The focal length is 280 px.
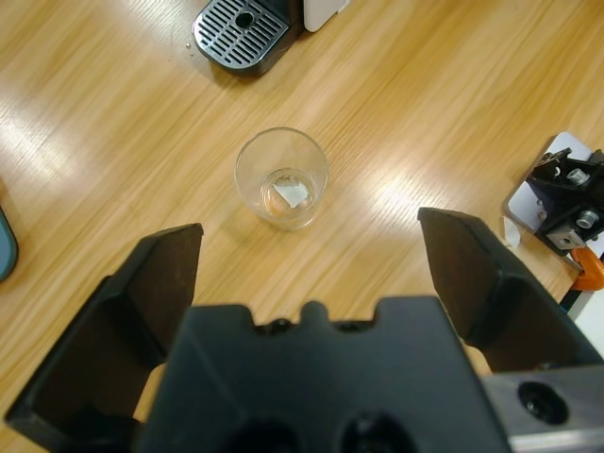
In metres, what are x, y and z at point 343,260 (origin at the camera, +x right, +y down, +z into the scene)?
(0.037, 0.016, 0.288)

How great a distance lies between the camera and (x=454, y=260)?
0.095m

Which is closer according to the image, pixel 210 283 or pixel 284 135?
pixel 284 135

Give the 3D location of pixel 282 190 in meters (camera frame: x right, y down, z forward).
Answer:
(-0.027, -0.057, 0.293)

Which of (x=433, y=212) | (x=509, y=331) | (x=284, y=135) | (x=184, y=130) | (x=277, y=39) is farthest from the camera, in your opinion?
(x=184, y=130)

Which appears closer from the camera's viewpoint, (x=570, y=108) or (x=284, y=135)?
(x=284, y=135)

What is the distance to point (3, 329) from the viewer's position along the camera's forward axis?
0.284m

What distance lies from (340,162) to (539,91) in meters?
0.233

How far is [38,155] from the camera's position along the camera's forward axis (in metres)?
0.296

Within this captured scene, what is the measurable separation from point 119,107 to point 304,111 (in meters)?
0.199

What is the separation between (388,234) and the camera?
0.290 meters

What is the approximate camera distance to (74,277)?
288 millimetres

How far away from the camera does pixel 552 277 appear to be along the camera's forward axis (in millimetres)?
284

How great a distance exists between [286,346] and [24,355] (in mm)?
385

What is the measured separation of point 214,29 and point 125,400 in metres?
0.332

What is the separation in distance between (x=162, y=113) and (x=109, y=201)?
109mm

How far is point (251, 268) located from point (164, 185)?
127mm

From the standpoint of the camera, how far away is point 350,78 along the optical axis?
30.1 cm

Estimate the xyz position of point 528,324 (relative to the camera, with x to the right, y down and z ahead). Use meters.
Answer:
(0.056, 0.020, 0.070)

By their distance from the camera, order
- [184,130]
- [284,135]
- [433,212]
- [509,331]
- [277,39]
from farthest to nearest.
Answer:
[184,130], [277,39], [284,135], [433,212], [509,331]

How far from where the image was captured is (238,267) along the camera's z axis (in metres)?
0.288

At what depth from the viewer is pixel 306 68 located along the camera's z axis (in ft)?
0.992
